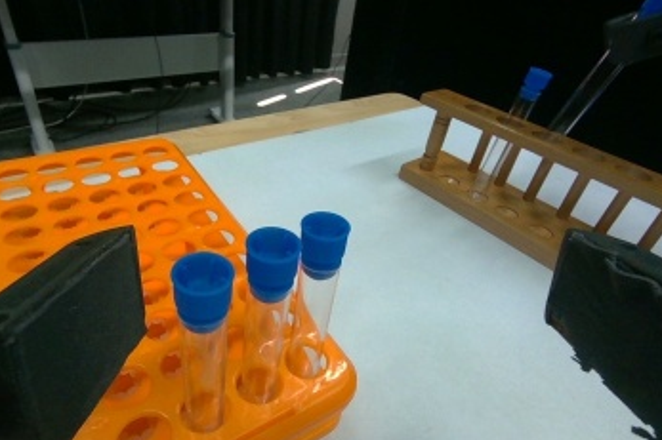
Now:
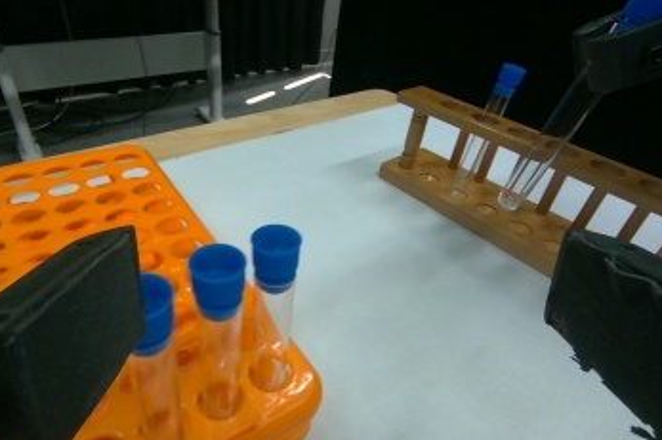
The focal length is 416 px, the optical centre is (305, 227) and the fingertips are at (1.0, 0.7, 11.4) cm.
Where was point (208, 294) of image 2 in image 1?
[264, 274]
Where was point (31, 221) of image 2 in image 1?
[66, 209]
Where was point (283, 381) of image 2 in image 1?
[317, 370]
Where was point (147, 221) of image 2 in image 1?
[178, 212]
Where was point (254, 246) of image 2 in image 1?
[303, 231]
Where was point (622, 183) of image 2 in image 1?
[648, 188]
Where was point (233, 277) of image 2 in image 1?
[289, 258]
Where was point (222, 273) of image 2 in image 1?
[278, 254]
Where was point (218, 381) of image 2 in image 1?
[257, 367]
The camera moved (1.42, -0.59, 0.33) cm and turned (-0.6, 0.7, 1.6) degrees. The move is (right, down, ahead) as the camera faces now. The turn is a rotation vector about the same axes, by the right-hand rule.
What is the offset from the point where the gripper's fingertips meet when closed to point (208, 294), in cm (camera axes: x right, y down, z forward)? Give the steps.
In image 1: (264, 274)
Lens distortion: small
Without the rotation = (264, 274) rotated by (0.6, -0.7, -1.6) degrees = (260, 271)
Parallax in x = 260 - 208 = 52 px
Pixels from centre = 260 - 305 = -45 px
Depth = (focal length * move right - pixels from centre * move ahead) / parallax = (416 * 1.42 - (-45) * 0.33) / 52 = (590.72 - (-14.85)) / 52 = 605.57 / 52 = 11.6 cm
Right of the camera = (x - centre x) * depth / focal length = (208 - 305) * 11.6 / 416 = -2.7 cm
Down from the camera = (y - centre y) * depth / focal length = (294 - 227) * 11.6 / 416 = 1.9 cm
Offset = (right, down, depth) - fingertips = (-2.7, 1.9, 11.6) - (1.0, 0.7, 11.4) = (-3.7, 1.2, 0.2) cm
Would closing now pinch that exact spot? maybe
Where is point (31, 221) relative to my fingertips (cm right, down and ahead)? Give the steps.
In image 1: (66, 209)
Lens distortion: small
Without the rotation = (66, 209) rotated by (0.6, -0.7, -1.6) degrees = (59, 211)
Parallax in x = 59 - 31 = 28 px
Pixels from centre = 59 - 305 = -246 px
Depth = (focal length * move right - pixels from centre * move ahead) / parallax = (416 * 1.42 - (-246) * 0.33) / 28 = (590.72 - (-81.18)) / 28 = 671.9 / 28 = 24.0 cm
Right of the camera: about -16.0 cm
Down from the camera: about -0.3 cm
Offset = (right, down, depth) - fingertips = (-16.0, -0.3, 24.0) - (1.0, 0.7, 11.4) = (-17.0, -1.0, 12.6) cm
Would closing now pinch that exact spot? no
